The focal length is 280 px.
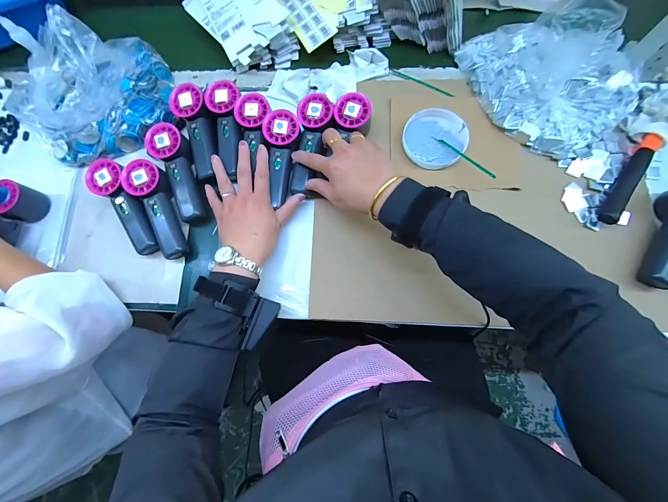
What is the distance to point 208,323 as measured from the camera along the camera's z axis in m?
0.334

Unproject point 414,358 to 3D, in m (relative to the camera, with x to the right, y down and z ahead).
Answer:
(0.135, 0.180, 0.474)

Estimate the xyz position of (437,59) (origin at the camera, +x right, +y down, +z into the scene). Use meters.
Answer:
(0.190, -0.352, 0.522)

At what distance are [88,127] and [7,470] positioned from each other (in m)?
0.524

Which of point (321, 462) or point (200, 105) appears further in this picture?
point (200, 105)

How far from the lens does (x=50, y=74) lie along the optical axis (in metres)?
0.492

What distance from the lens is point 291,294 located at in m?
0.427

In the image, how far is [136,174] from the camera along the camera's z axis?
43.2cm

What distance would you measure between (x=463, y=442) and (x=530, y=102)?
1.619ft

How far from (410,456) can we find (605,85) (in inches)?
23.86

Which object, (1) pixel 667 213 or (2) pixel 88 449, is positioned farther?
(2) pixel 88 449

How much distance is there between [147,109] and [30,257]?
30.2 centimetres

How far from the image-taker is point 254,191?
420mm

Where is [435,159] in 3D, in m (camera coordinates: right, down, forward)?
(0.163, -0.146, 0.456)

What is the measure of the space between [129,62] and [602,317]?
736 mm

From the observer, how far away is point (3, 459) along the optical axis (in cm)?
38.8

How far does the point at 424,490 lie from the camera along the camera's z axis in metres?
0.198

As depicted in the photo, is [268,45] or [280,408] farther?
[268,45]

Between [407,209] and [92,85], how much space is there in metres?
0.543

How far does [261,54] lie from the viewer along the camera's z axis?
1.675 ft

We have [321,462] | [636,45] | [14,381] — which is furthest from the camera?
[636,45]

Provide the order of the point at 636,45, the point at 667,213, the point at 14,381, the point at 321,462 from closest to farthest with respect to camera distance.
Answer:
the point at 321,462 → the point at 14,381 → the point at 667,213 → the point at 636,45

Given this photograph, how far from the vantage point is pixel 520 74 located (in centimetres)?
45.0
